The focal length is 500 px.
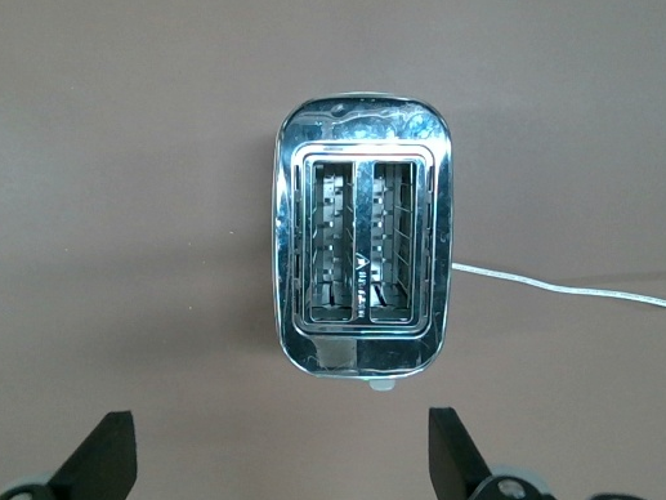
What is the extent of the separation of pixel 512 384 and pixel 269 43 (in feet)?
1.66

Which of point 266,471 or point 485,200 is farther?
point 266,471

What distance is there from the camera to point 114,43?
564 millimetres

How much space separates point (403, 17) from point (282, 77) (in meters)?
0.15

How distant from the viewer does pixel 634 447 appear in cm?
64.3

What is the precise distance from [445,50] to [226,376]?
0.47 meters

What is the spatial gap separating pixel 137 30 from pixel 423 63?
1.096 ft

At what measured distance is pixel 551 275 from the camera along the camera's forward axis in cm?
60.8

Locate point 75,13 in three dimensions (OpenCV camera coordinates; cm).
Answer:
(-30.0, -27.5, 55.8)

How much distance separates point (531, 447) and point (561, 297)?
197 millimetres

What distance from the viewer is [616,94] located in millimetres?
577

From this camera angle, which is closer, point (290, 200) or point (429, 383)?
point (290, 200)

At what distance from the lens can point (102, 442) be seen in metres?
0.13

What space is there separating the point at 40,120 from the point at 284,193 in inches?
14.30

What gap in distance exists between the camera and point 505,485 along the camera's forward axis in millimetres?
106

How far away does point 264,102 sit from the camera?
22.67 inches

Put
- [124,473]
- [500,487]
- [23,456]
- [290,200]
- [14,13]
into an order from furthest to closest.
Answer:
[23,456] > [14,13] > [290,200] > [124,473] > [500,487]

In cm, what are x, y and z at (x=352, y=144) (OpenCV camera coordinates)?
(1.5, -8.6, 40.5)

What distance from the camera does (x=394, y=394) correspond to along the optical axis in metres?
0.63

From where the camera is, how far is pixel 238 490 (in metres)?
0.65

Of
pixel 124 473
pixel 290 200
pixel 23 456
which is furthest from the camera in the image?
pixel 23 456

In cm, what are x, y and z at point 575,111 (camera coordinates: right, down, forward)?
(28.0, -16.1, 58.0)
